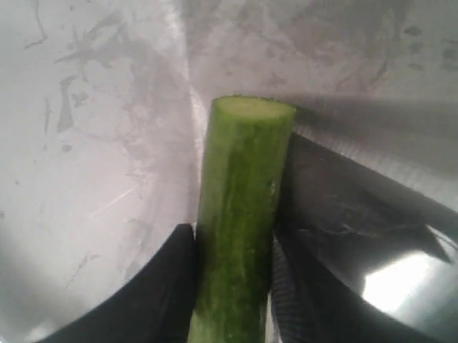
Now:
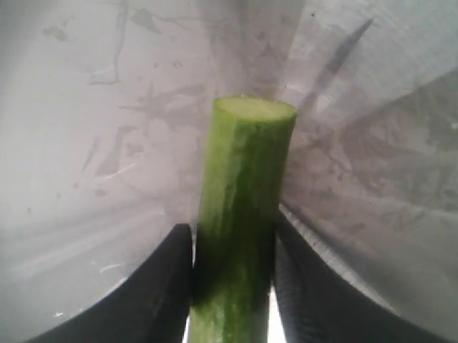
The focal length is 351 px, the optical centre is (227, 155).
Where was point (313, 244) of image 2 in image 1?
hidden
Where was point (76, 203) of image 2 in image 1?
[50, 164]
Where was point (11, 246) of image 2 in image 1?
[12, 217]
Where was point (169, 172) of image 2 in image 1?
[118, 109]
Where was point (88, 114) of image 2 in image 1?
[32, 79]
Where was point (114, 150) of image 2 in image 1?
[64, 105]
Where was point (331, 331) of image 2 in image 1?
on the gripper
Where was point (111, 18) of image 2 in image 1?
out of view
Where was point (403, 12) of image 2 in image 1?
out of view
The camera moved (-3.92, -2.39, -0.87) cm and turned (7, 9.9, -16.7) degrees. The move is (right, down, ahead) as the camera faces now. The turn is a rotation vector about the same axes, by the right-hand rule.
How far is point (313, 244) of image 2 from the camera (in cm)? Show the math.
Same point in image 1: hidden, so can't triangulate
Estimated depth ≈ 13.4 cm
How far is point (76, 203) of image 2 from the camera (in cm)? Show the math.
Same point in image 1: (50, 164)
Lens distortion: small
Without the rotation = (50, 164) rotated by (-7, -9.9, 16.7) degrees = (-35, 143)
Parallax in x = -35 − 76 = -111 px
Pixels from centre = -35 − 227 = -262 px
Depth = (focal length × move right − pixels from centre × move ahead) / parallax = (351 × (-3.92) − (-262) × (-0.87)) / (-111) = (-1375.92 − 227.94) / (-111) = -1603.86 / (-111) = 14.4 cm
